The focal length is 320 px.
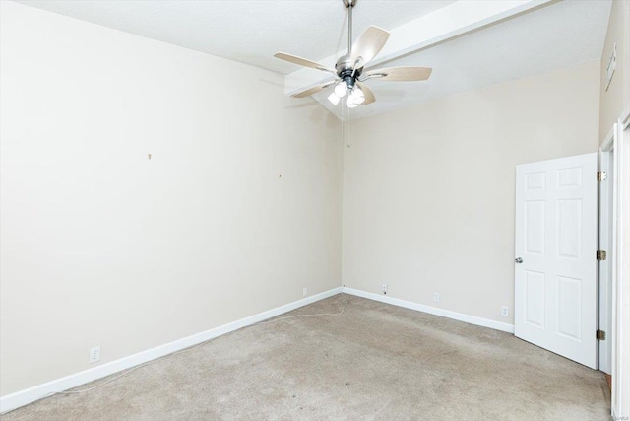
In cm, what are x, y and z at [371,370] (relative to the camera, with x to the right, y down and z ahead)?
(53, 149, 301)

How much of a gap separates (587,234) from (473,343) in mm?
1584

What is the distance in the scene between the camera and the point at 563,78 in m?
3.50

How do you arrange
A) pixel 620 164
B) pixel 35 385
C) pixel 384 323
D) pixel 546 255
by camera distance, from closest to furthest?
pixel 620 164, pixel 35 385, pixel 546 255, pixel 384 323

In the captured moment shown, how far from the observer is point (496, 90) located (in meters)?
3.96

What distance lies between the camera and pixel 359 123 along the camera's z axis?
5379 millimetres

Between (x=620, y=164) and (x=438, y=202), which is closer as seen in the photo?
(x=620, y=164)

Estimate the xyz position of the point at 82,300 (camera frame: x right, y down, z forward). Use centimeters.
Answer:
(-204, 78, 281)

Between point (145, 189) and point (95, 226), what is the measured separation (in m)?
0.54

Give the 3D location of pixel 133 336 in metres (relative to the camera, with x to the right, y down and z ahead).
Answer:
(-1.75, 1.22, 3.10)

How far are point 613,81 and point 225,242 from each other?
397 cm

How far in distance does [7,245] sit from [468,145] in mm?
4833

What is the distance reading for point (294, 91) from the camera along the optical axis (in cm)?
439

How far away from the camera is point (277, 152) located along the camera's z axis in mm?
4449

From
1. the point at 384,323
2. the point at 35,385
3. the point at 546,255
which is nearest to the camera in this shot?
the point at 35,385

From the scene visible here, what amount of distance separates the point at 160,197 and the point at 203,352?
167 centimetres

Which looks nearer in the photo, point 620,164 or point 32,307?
point 620,164

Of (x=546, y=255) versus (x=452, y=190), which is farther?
(x=452, y=190)

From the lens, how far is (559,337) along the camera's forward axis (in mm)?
3268

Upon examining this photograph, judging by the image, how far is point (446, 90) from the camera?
13.9 feet

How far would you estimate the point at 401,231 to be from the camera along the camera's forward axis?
489cm

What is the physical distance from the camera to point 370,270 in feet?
17.2

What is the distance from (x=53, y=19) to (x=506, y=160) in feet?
15.6
